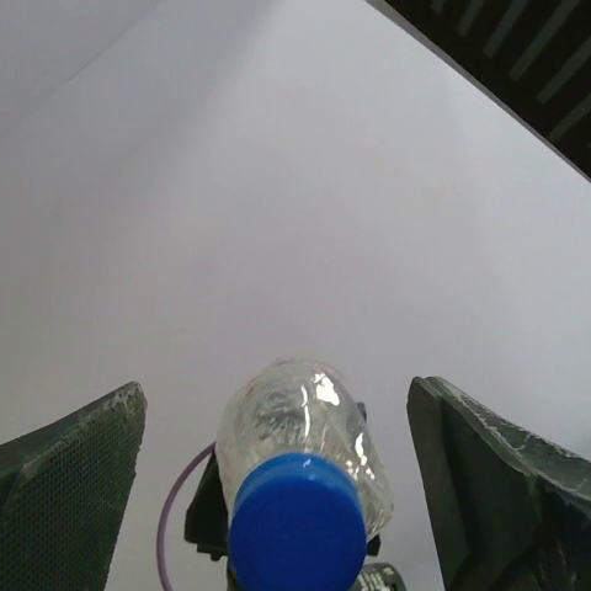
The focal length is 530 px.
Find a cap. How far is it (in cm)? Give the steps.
Position in the image: (296, 530)
Edge pixels: (232, 522), (363, 522)
Size in the image = 363 - 232 = 131 px
Physical size ≈ 2.8 cm
Distance = focal length × physical size / size in the image = 530 × 2.8 / 131 = 11.3 cm
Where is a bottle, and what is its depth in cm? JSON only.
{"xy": [307, 493], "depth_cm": 11.1}
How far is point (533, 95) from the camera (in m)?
2.43
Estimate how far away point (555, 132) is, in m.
2.48
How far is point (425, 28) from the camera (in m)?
2.62
